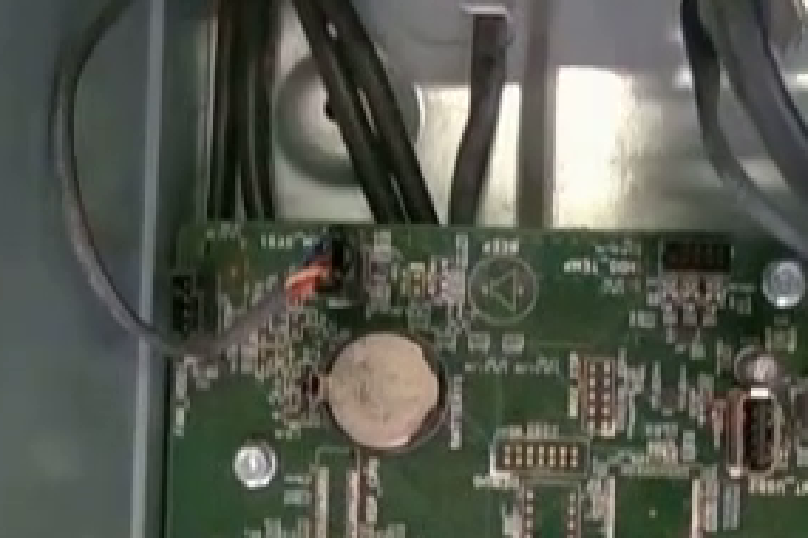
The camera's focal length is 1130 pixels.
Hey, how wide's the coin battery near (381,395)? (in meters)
0.020
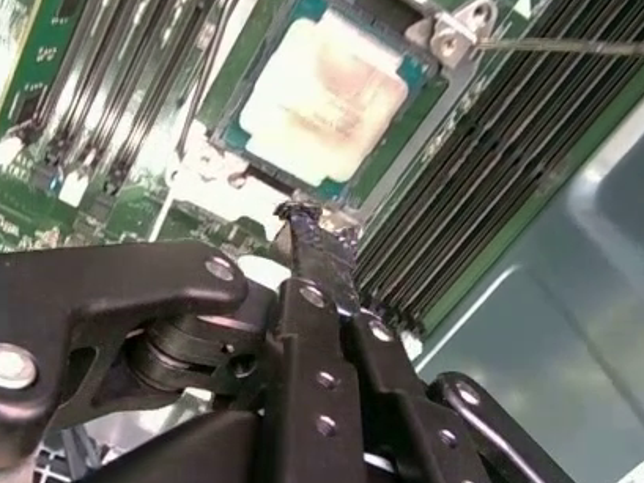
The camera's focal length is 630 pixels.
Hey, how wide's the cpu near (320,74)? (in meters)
0.047
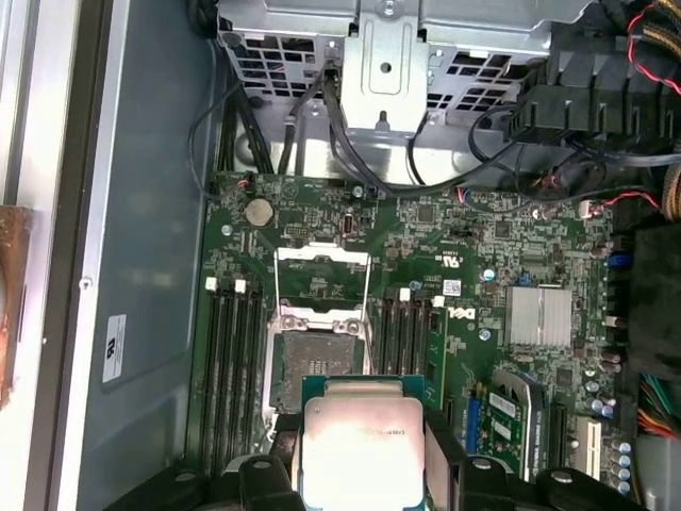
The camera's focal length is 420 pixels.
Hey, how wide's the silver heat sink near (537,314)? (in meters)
0.046
